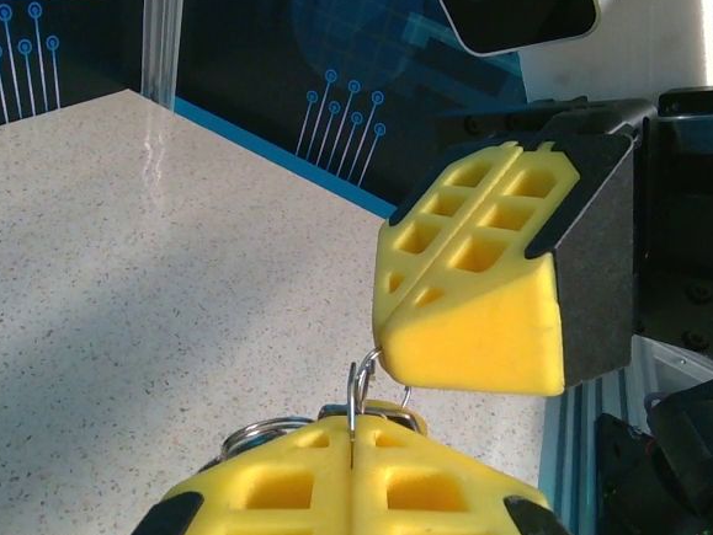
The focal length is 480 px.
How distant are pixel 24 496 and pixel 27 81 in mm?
503

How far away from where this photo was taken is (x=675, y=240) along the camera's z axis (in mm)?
125

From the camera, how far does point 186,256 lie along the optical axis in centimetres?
49.5

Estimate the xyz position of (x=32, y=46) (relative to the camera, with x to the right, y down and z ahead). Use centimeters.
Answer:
(-38.7, -26.5, 55.7)

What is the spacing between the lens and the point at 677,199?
4.79 inches

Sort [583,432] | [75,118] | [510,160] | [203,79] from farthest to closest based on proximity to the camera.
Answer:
[203,79], [75,118], [583,432], [510,160]

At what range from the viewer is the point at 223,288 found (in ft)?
1.570

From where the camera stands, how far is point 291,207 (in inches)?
24.51

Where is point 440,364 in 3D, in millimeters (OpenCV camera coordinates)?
(18, 21, 103)

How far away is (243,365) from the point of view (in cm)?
41.7

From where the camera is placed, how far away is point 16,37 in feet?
1.756

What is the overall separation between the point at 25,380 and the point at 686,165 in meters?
0.413

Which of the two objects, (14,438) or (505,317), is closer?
(505,317)

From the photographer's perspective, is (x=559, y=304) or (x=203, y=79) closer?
(x=559, y=304)

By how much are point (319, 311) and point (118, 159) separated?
326 mm

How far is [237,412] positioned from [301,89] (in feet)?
1.597

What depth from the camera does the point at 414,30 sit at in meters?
0.593
